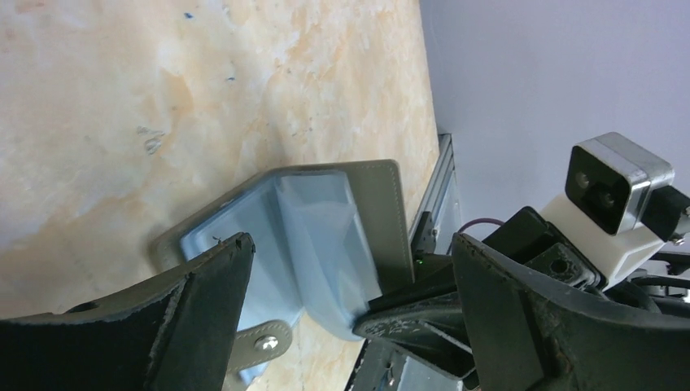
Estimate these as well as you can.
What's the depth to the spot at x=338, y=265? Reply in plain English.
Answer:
Its depth is about 0.180 meters.
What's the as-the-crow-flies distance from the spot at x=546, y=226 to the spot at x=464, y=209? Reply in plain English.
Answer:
I'd say 0.575 meters.
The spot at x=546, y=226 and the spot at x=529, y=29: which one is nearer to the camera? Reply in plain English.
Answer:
That would be the spot at x=546, y=226.
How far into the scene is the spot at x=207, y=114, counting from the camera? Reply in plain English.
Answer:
Its depth is about 0.172 meters.
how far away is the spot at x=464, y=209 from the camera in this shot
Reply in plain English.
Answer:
The spot at x=464, y=209 sits about 0.758 meters away.
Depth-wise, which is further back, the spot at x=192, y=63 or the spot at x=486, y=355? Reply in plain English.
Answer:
The spot at x=192, y=63 is further.
